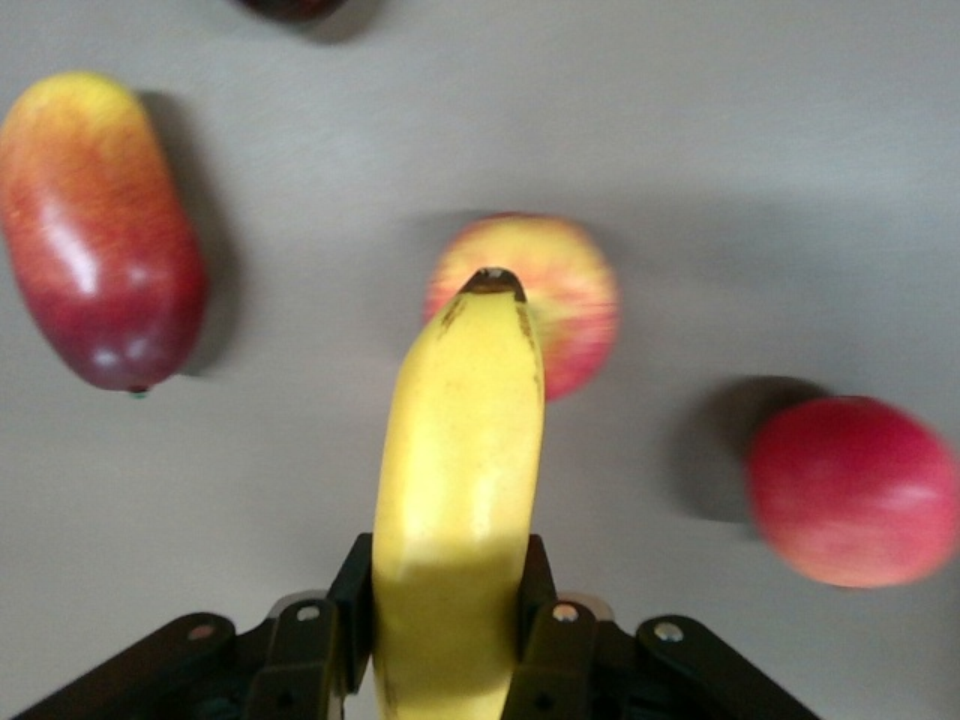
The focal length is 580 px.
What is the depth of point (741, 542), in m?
0.29
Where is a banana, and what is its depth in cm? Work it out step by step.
Position in the image: (465, 428)
Opposite edges: (379, 487), (531, 504)
Apparent span = √((531 − 379)² + (504 − 487)²) = 153 px
Actual span ≈ 3.5 cm
Distance from the camera = focal length × actual span ÷ apparent span = 580 × 3.5 ÷ 153 = 13.3 cm
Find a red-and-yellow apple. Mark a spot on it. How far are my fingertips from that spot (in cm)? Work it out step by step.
Where the fingertips would meet: at (448, 586), depth ≈ 16.4 cm
Red-and-yellow apple: at (851, 480), depth ≈ 21.3 cm
Forward = object depth − fingertip depth = 21.3 − 16.4 = 4.9 cm
Right of the fingertips ≈ 14.6 cm
Down from the fingertips ≈ -2.0 cm
Total distance = √(forward² + right² + down²) = √(4.9² + 14.6² + (-2.0)²) = 15.5 cm
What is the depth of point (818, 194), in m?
0.24
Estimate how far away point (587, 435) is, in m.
0.28
